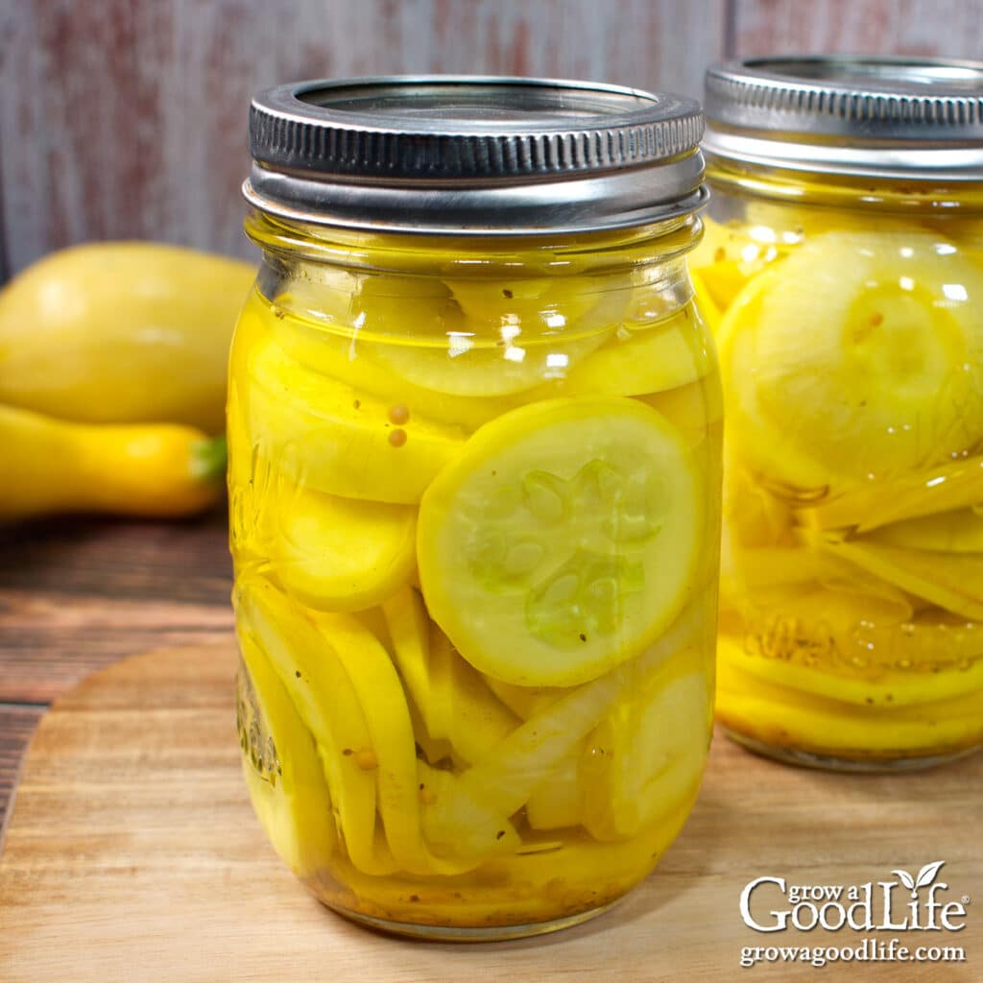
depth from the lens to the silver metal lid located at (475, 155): 33.0 cm.
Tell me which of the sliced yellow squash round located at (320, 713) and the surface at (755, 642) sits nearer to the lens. The sliced yellow squash round located at (320, 713).
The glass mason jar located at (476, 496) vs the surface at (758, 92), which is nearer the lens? The glass mason jar located at (476, 496).
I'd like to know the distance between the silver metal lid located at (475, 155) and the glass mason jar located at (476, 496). 5.2 cm.
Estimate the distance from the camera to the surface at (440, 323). 34.6 cm.
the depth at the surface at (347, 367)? 34.9 cm.
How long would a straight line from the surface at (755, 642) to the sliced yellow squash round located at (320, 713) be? 10.2 cm.
